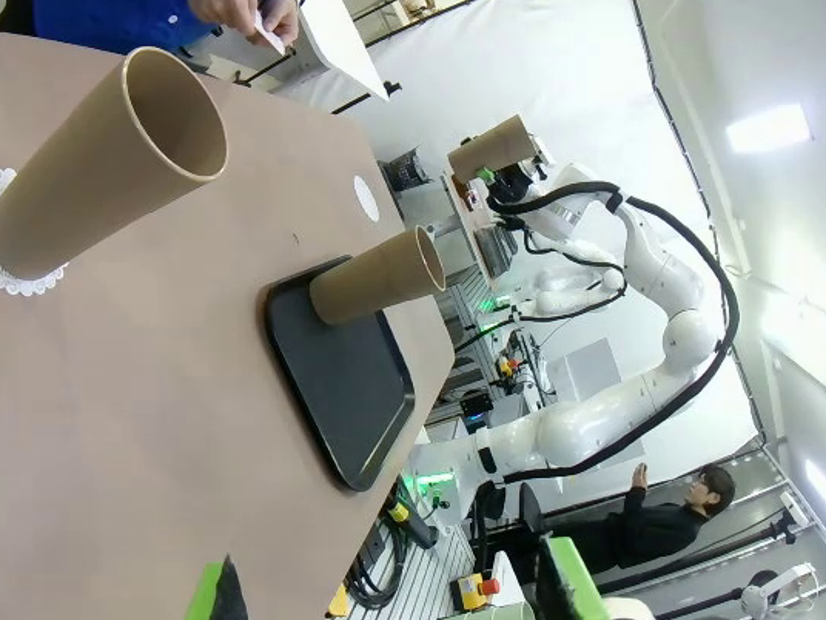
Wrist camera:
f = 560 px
1. The cup at (399, 270) — how wide is it in reality? Reply in plain English.
The real-world width of the cup at (399, 270) is close to 2.8 inches.
2. In the real world, how long is the cup at (399, 270)? Reply in plain English.
Based on the photo, the length of the cup at (399, 270) is estimated at 6.6 inches.
